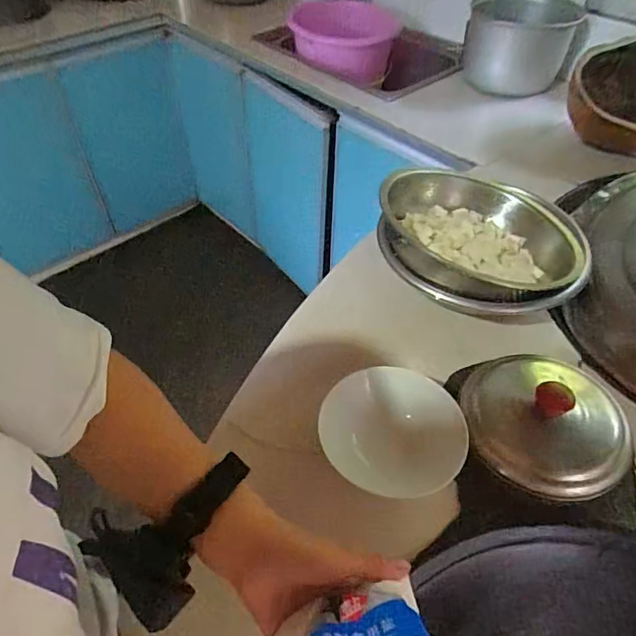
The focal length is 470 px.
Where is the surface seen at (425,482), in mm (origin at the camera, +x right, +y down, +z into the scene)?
(101, 157, 445)

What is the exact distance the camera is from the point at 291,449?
1.748 feet

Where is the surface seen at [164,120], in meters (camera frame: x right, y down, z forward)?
(-0.512, -0.653, 1.597)

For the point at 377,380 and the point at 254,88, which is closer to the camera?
the point at 377,380

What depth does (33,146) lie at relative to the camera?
4.803 ft

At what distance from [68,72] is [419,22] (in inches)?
41.00

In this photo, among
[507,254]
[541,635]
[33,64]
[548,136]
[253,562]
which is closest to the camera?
[253,562]

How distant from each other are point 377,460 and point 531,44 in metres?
1.034

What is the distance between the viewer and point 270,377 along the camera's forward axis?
60.1 centimetres

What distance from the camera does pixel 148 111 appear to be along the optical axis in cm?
155.8

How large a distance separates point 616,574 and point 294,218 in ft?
4.747

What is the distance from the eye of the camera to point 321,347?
62.9 cm

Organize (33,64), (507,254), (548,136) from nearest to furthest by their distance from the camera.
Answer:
(507,254)
(548,136)
(33,64)

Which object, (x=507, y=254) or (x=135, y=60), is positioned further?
(x=135, y=60)

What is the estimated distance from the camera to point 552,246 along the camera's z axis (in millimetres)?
674

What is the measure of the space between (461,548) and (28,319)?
0.426 meters

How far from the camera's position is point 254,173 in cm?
165.2

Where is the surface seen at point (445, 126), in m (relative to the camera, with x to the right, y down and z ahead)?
(0.300, -0.452, 1.159)

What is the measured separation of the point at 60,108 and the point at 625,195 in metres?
1.496

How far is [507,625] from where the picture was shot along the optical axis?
1.532 feet

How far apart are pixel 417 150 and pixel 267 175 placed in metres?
0.605

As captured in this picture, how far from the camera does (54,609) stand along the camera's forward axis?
19.2cm
